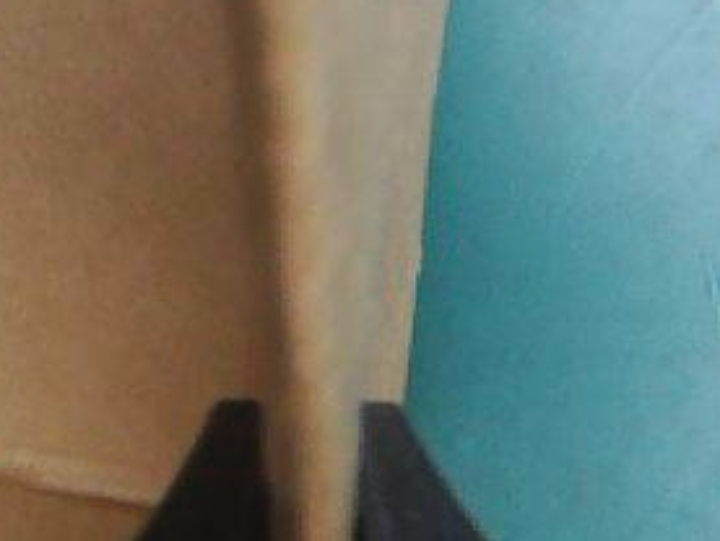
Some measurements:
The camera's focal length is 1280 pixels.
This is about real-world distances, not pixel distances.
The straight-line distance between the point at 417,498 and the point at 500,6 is 12.5cm.
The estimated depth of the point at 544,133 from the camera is 21.1cm.
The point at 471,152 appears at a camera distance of 21.3cm.
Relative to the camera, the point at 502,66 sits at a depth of 21.0cm.
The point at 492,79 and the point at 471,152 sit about 1.2cm from each other.
